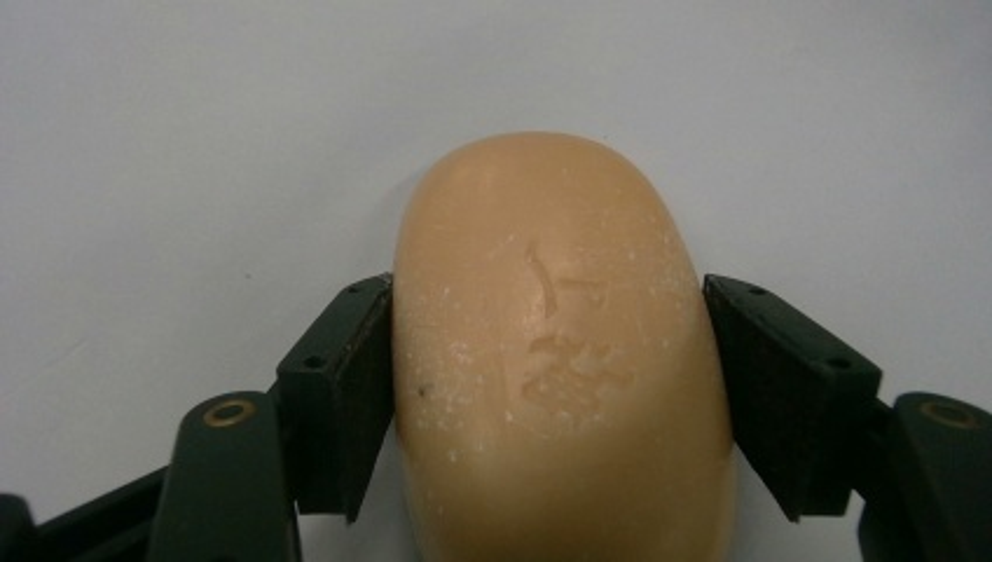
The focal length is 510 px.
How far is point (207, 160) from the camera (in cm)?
12.6
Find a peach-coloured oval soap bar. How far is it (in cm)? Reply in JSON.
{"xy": [562, 425], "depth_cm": 6.7}
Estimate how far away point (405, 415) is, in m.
0.075
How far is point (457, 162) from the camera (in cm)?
9.2
